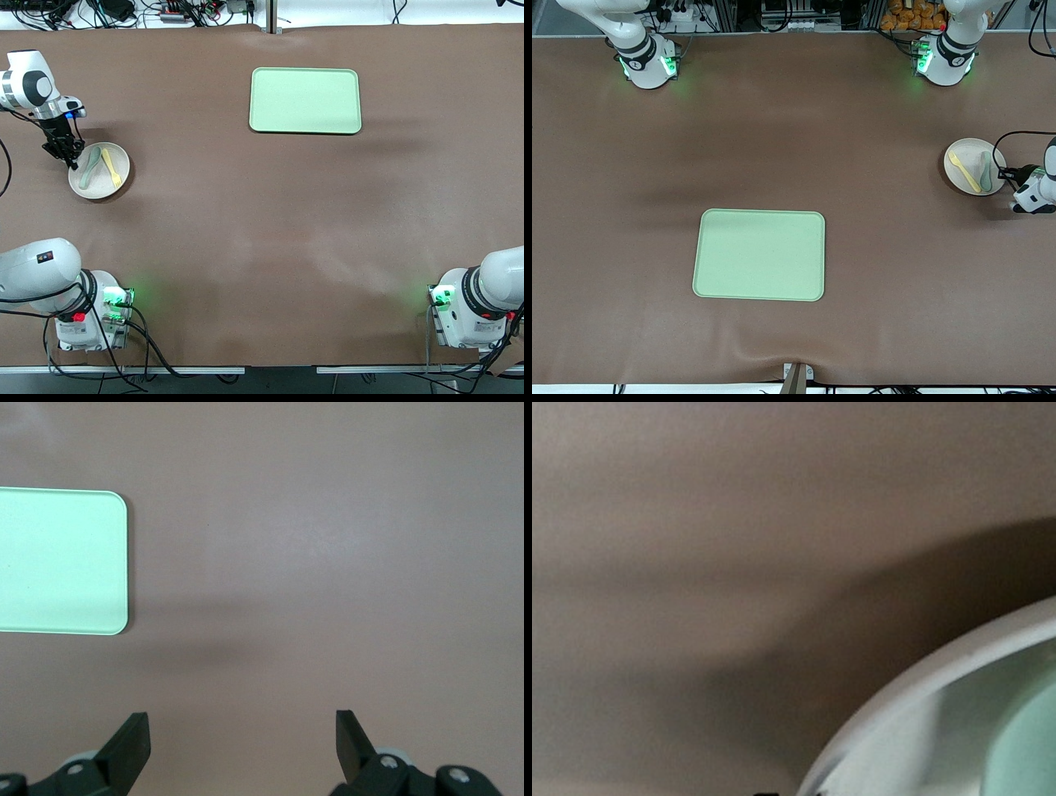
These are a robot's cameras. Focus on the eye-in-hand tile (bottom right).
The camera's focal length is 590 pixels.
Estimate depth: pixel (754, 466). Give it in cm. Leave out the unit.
10.5
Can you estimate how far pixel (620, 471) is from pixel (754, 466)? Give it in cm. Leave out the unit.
2.3
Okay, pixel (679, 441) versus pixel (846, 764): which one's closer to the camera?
pixel (679, 441)
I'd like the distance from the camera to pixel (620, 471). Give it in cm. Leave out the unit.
10.6
